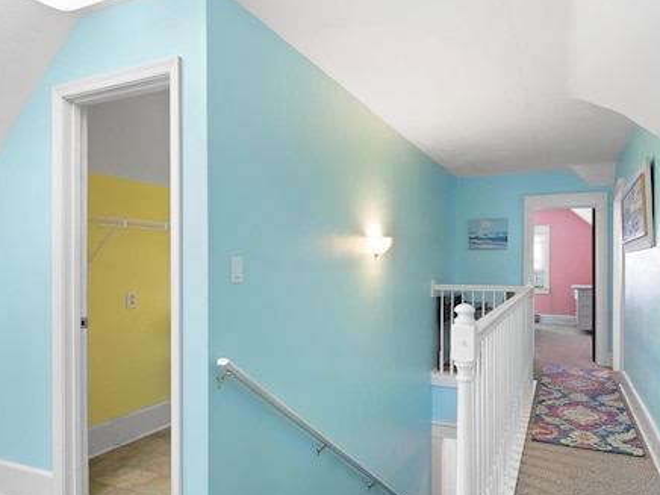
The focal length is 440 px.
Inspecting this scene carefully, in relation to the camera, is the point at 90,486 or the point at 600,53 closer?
the point at 600,53

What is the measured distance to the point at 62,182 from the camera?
2218 mm

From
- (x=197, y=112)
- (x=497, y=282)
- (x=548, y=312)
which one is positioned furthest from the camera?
(x=548, y=312)

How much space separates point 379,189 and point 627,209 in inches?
85.5

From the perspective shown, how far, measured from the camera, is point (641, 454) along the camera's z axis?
2.47m

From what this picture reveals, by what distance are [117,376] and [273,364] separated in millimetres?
1588

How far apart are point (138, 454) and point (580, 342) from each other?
620cm

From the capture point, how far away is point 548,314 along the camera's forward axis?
8619 millimetres

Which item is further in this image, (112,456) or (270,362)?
(112,456)

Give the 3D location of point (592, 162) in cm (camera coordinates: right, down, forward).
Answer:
(300, -97, 465)

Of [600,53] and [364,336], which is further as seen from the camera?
[364,336]

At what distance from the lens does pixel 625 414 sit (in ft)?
10.4

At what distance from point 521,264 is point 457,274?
0.82m

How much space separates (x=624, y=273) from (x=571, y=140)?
1.38m

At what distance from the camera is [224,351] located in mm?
1862

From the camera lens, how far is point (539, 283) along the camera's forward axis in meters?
8.73

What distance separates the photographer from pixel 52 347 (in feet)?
7.26

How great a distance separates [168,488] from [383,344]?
1714mm

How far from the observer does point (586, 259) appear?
8400 mm

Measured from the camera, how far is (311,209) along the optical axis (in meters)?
2.54

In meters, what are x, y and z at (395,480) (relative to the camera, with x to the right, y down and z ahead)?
(0.57, 1.98, 3.59)

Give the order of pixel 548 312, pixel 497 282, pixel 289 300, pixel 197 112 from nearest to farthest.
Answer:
pixel 197 112 → pixel 289 300 → pixel 497 282 → pixel 548 312

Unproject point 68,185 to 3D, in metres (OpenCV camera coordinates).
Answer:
(-1.21, -0.29, 2.23)
